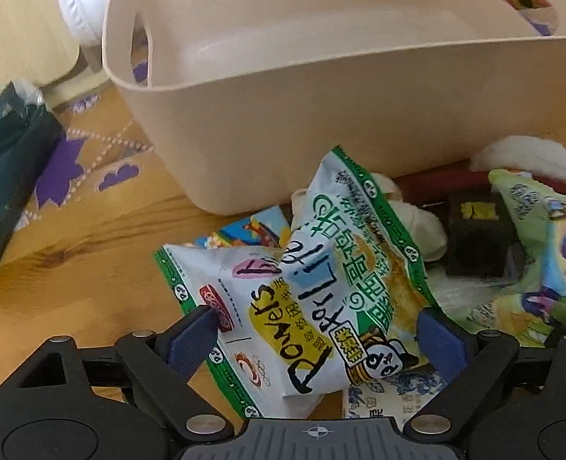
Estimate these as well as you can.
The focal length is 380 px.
Compute the depth of the point at <193, 209> in camera coordinates. Report lengths in inches. Just the number. Answer: 9.4
How far does the point at <329, 357> lie from the point of view of this shot? Report lengths in inches. Just the number. Answer: 5.2
Any idea how far the point at <563, 276> is from the point at <209, 118>? Report lengths in inches. Just the number. Answer: 5.7
What depth would a depth sensor at the camera report for the point at <563, 276>? Report lengths in inches. Just the number. Answer: 4.4
Please tell me the depth of the point at <2, 186> as seen from the camera. Report lengths in inches. Just the number. Answer: 9.1
camera to the point at <209, 118> distance pls
Report lengths in inches. Just the number. Answer: 5.4
Tell me: the point at <377, 42> or the point at <241, 188>, which is nearer the camera? Answer: point at <241, 188>
distance from the point at <193, 209> to the point at <241, 188>? Report lengths in inches. Just the number. Answer: 2.4
